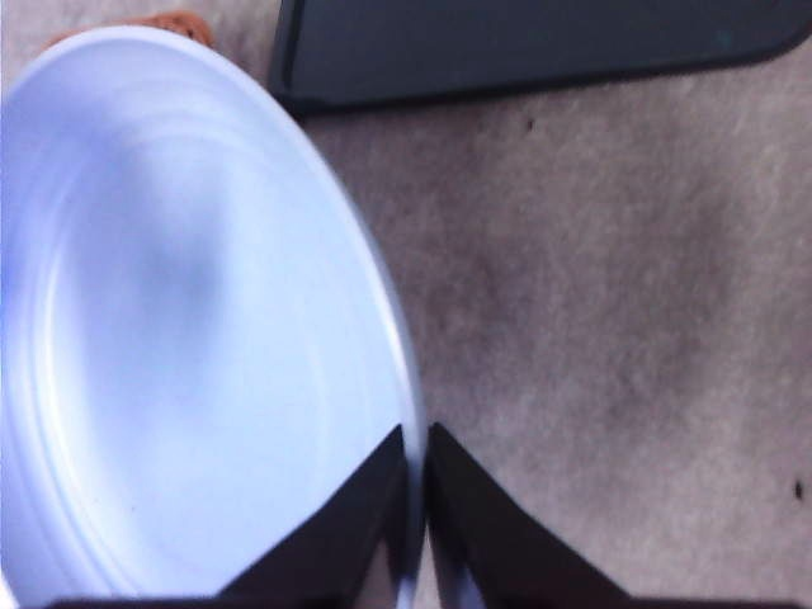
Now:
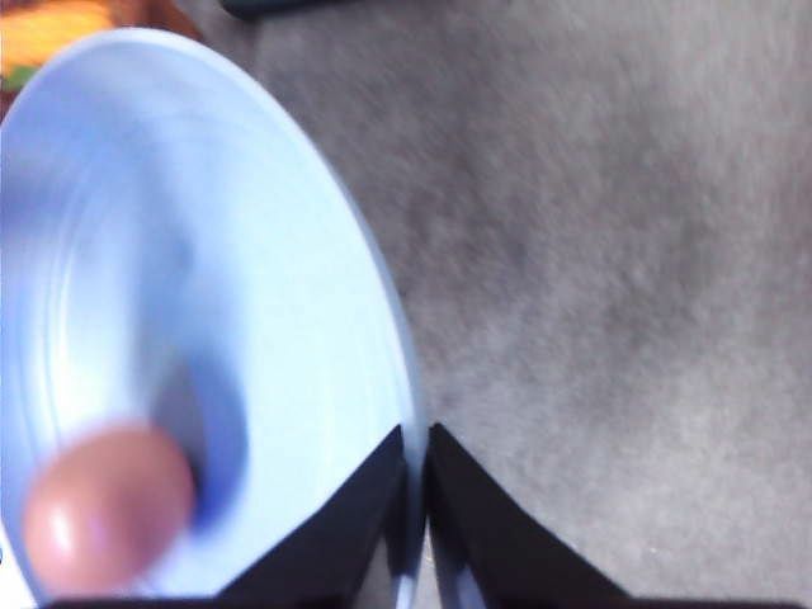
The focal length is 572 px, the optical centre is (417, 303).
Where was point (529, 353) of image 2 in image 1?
[534, 443]
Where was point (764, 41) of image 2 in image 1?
[753, 186]
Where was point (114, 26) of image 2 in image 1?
hidden
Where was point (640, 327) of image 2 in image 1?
[637, 428]
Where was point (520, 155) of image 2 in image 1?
[534, 261]
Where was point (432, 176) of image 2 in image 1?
[452, 272]
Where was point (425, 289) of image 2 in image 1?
[440, 374]
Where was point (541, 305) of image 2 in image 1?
[547, 398]
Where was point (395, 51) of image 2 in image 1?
[426, 159]
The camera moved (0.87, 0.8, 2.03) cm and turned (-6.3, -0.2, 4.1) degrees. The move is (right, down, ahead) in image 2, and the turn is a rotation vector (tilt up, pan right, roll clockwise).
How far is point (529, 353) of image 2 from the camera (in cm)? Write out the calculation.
Same point in image 1: (534, 443)
Lens distortion: small
With the camera's turn undone = (534, 443) rotated by (6.3, 0.2, -4.1) degrees = (541, 369)
Disparity in y = 369 − 353 = 16 px
Pixels from centre = 369 − 303 = 66 px
Depth = (focal length × move down − pixels from centre × move ahead) ÷ disparity = (572 × 0.8 − 66 × 2.03) ÷ 16 = (457.6 − 133.98) ÷ 16 = 323.62 ÷ 16 = 20.2 cm
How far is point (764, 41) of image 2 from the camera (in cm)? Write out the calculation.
Same point in image 1: (753, 186)
Lens distortion: small
With the camera's turn undone = (753, 186) rotated by (6.3, 0.2, -4.1) degrees = (755, 93)
Disparity in y = 93 − 41 = 52 px
Pixels from centre = 93 − 303 = -210 px
Depth = (focal length × move down − pixels from centre × move ahead) ÷ disparity = (572 × 0.8 − (-210) × 2.03) ÷ 52 = (457.6 − (-426.3)) ÷ 52 = 883.9 ÷ 52 = 17.0 cm
